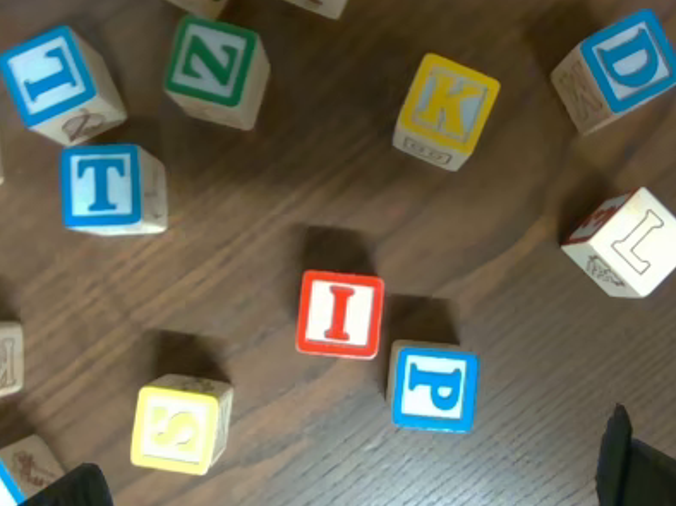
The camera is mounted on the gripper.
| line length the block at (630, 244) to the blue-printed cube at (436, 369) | 86 mm |
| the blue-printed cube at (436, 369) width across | 32 mm |
